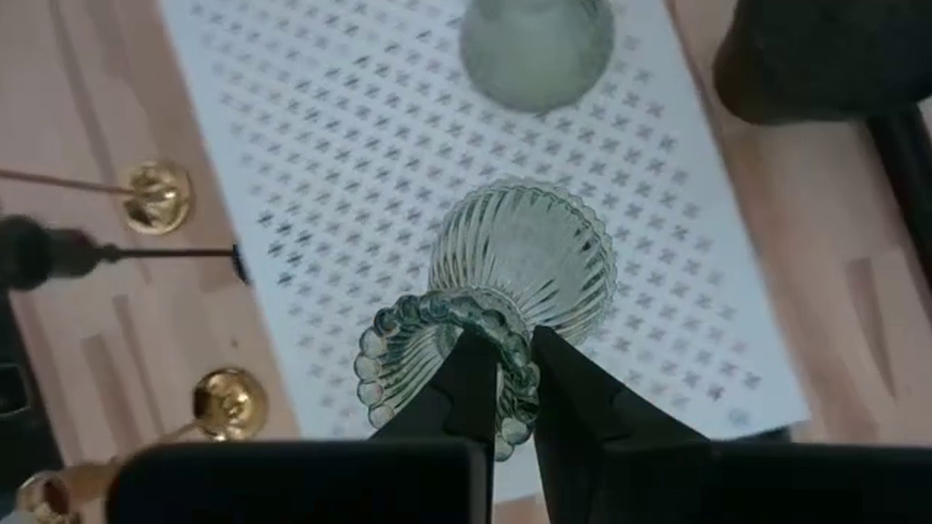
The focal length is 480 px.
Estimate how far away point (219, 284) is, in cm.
40.7
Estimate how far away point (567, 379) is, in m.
0.08
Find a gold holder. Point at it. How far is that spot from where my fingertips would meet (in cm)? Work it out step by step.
Where the fingertips would meet: at (515, 345), depth ≈ 10.9 cm
Gold holder: at (156, 205), depth ≈ 39.9 cm
Forward = object depth − fingertip depth = 39.9 − 10.9 = 29.0 cm
Right of the fingertips ≈ -27.7 cm
Down from the fingertips ≈ -6.9 cm
Total distance = √(forward² + right² + down²) = √(29.0² + (-27.7)² + (-6.9)²) = 40.7 cm
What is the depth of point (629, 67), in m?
0.21
